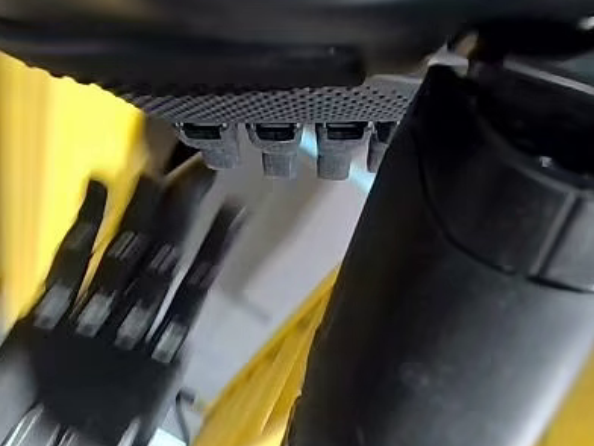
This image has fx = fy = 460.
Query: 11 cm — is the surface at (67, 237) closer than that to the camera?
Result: no
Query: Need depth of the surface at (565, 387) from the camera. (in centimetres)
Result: 7.3 cm
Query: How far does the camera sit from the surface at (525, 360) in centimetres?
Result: 6.9 cm
